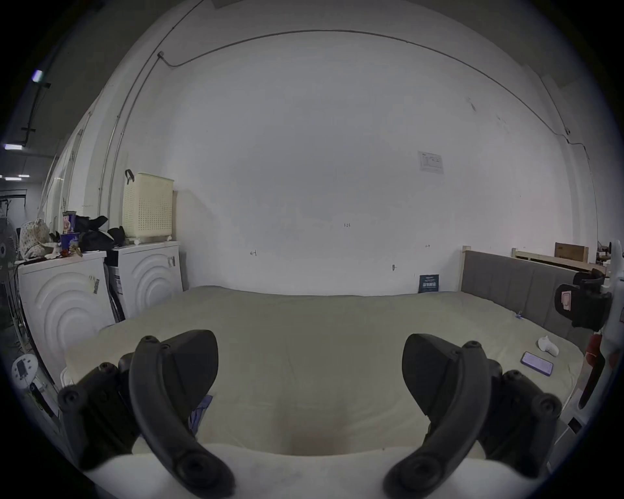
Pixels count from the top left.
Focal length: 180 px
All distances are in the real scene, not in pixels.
dist the point at <430, 211> to the point at <385, 155>? Tell me briefly.
Answer: Straight line: 51.9 cm.
What is the true 3D distance from the point at <310, 215> to the point at <430, 139>? Tell me briefly.
Answer: It comes to 114.1 cm.
Using depth, how far is the point at <454, 197> from the point at <214, 158>? Tell me briefly.
Answer: Best guess: 190.3 cm.
Along the viewing direction, how far away is the point at <454, 197>? Tell me briefly.
Answer: 111.5 cm or so.
